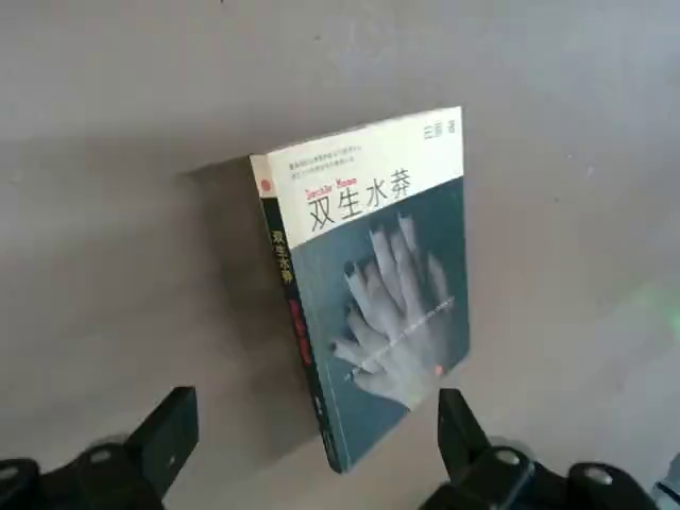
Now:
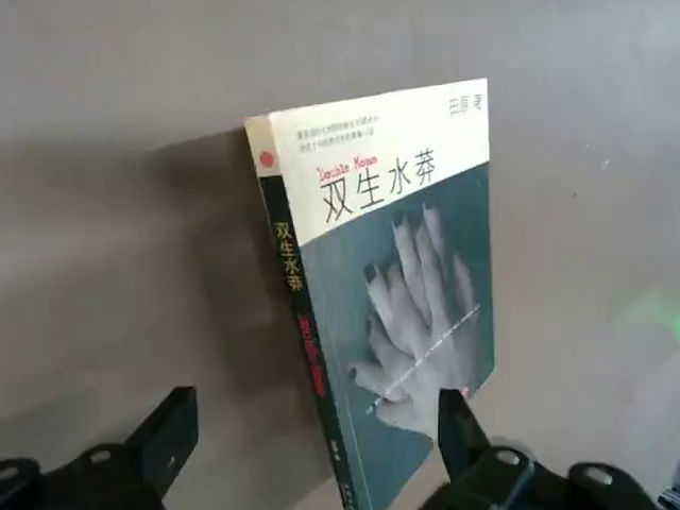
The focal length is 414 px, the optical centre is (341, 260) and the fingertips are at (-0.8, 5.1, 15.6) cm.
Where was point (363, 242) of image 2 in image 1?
[344, 245]
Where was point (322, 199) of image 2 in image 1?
[309, 213]
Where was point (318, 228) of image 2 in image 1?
[305, 236]
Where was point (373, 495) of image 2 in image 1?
[349, 445]
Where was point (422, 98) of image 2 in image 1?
[399, 127]
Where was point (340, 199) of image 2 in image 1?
[324, 212]
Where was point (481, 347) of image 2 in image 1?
[455, 333]
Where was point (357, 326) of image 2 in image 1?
[337, 310]
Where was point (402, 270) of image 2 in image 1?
[378, 267]
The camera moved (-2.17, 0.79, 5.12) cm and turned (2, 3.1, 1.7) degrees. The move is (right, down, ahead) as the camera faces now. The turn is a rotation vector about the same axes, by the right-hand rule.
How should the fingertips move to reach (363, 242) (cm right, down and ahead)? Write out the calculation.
Match in image 1: (344, 245)
Lens distortion: small
Without the rotation = (344, 245) rotated by (-2, -3.1, -1.7) degrees = (321, 260)
Parallax in x = 321 - 363 = -42 px
Pixels from centre = 321 - 341 = -20 px
Depth = (focal length · move right - pixels from centre · move ahead) / parallax = (414 · (-2.17) - (-20) · 5.12) / (-42) = (-898.38 - (-102.4)) / (-42) = -795.98 / (-42) = 19.0 cm
Right of the camera = (x - centre x) · depth / focal length = (363 - 341) · 19.0 / 414 = 1.0 cm
Down from the camera = (y - centre y) · depth / focal length = (242 - 260) · 19.0 / 414 = -0.8 cm
Offset = (right, down, depth) - fingertips = (1.0, -0.8, 19.0) - (-0.8, 5.1, 15.6) = (1.8, -5.9, 3.4) cm
If I closed now, would that point be between the fingertips? no
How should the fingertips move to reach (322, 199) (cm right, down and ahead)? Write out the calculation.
Match in image 1: (309, 213)
Lens distortion: small
Without the rotation = (309, 213) rotated by (-2, -3.1, -1.7) degrees = (285, 229)
Parallax in x = 285 - 322 = -37 px
Pixels from centre = 285 - 341 = -56 px
Depth = (focal length · move right - pixels from centre · move ahead) / parallax = (414 · (-2.17) - (-56) · 5.12) / (-37) = (-898.38 - (-286.72)) / (-37) = -611.66 / (-37) = 16.5 cm
Right of the camera = (x - centre x) · depth / focal length = (322 - 341) · 16.5 / 414 = -0.8 cm
Down from the camera = (y - centre y) · depth / focal length = (199 - 260) · 16.5 / 414 = -2.4 cm
Offset = (right, down, depth) - fingertips = (-0.8, -2.4, 16.5) - (-0.8, 5.1, 15.6) = (0.0, -7.5, 0.9) cm
If I closed now, would that point be between the fingertips? no
